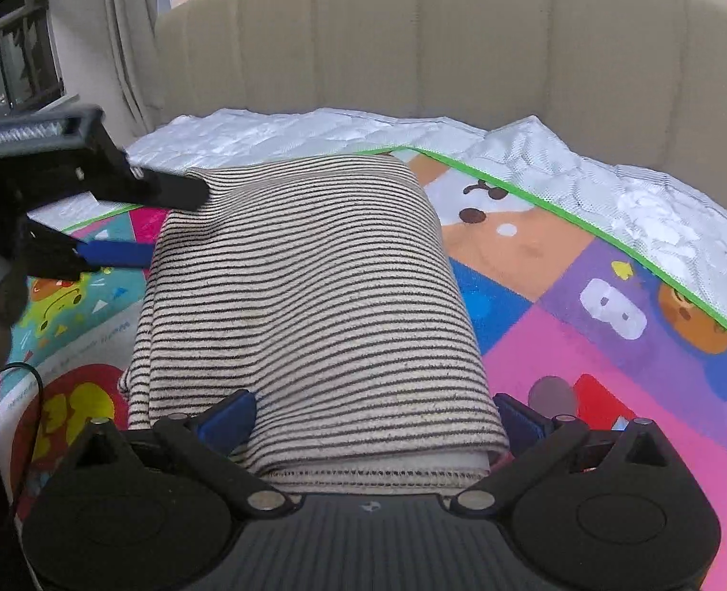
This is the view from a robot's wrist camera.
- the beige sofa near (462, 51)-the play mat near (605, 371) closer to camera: play mat
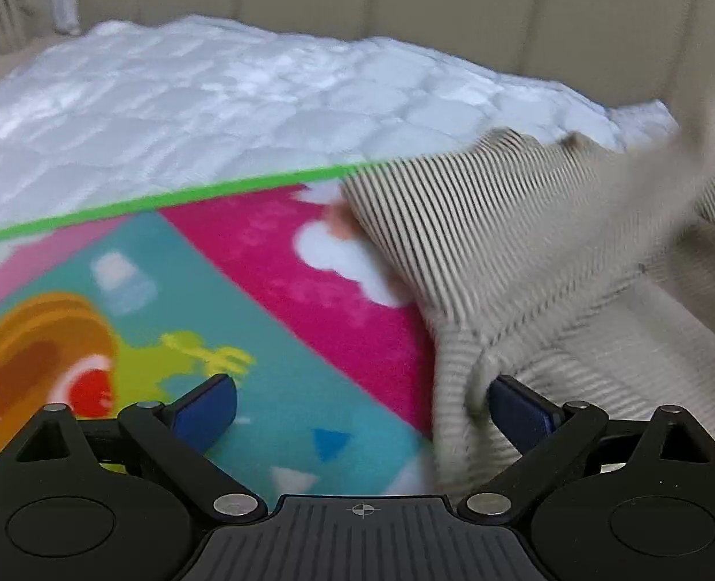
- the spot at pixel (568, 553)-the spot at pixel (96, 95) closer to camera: spot at pixel (568, 553)
